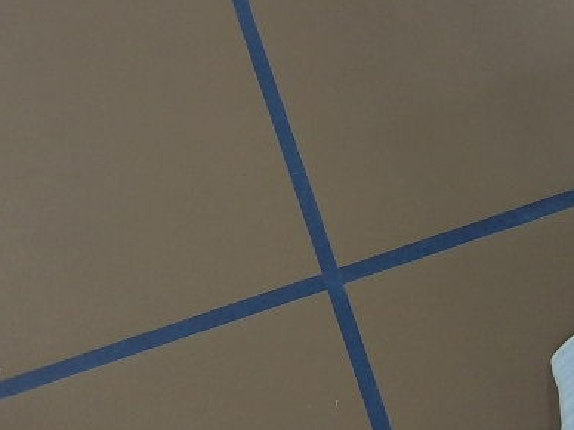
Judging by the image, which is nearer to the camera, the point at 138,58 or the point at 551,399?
the point at 551,399

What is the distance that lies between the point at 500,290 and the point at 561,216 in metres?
0.06

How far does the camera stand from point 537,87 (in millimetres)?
412

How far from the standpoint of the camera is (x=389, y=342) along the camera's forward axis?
0.39 metres

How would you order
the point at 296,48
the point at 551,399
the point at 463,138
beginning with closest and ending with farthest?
the point at 551,399, the point at 463,138, the point at 296,48

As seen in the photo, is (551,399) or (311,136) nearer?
(551,399)

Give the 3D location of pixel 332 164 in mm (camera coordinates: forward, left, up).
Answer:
(418, -28, 31)

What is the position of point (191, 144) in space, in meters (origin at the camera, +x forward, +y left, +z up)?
(0.432, 0.059, 0.044)

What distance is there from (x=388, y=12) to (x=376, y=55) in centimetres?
3.1

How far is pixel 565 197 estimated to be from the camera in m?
0.40

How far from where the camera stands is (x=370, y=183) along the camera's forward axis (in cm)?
41.2

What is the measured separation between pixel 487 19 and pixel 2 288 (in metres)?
0.34

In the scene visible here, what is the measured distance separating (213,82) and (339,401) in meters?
0.21

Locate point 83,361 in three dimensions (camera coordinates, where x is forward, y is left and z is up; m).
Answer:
(0.410, 0.117, -0.085)

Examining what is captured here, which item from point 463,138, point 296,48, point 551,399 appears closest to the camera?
point 551,399

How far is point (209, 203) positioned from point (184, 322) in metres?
0.07

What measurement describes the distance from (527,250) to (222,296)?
180mm

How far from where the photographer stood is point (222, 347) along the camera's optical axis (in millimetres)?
401

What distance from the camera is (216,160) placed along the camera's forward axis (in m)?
0.43

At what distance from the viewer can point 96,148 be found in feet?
1.44

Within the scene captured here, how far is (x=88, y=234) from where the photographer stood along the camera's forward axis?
1.401 feet

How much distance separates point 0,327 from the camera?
0.42m

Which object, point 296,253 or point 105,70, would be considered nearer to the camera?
point 296,253
